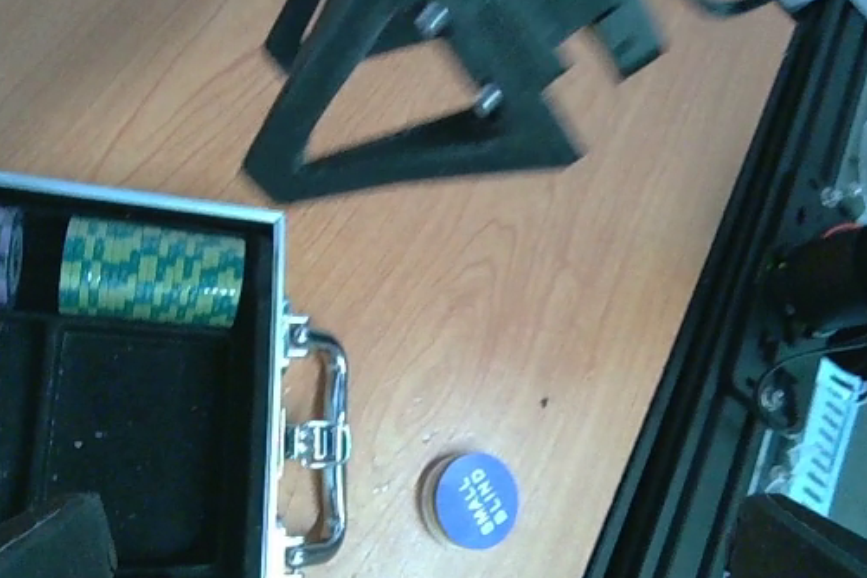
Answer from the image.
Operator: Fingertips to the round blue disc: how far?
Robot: about 25.3 cm
